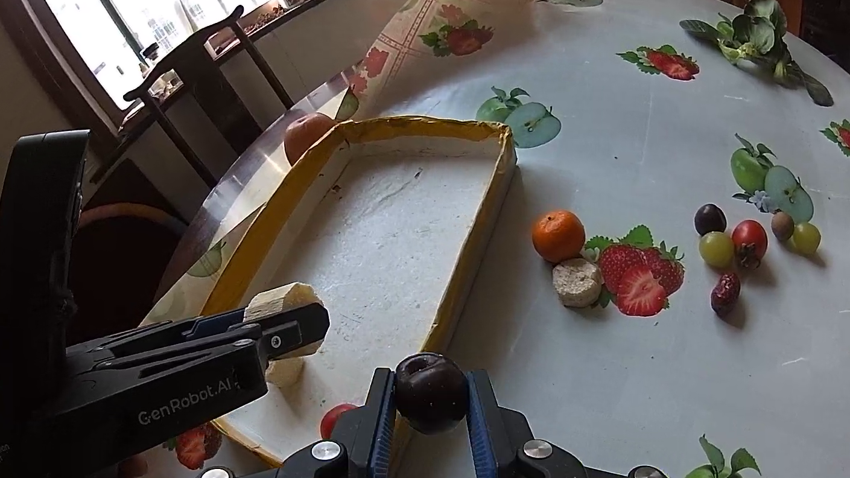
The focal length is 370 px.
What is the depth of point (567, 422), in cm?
18.2
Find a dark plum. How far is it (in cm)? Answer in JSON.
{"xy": [432, 394], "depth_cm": 11.0}
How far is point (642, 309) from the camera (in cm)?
20.3
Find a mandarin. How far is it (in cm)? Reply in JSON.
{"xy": [558, 235], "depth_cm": 22.0}
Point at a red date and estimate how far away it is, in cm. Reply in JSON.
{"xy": [724, 293], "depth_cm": 17.1}
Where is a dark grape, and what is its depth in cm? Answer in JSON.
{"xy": [709, 219], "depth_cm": 19.7}
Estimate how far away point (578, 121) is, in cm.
30.1
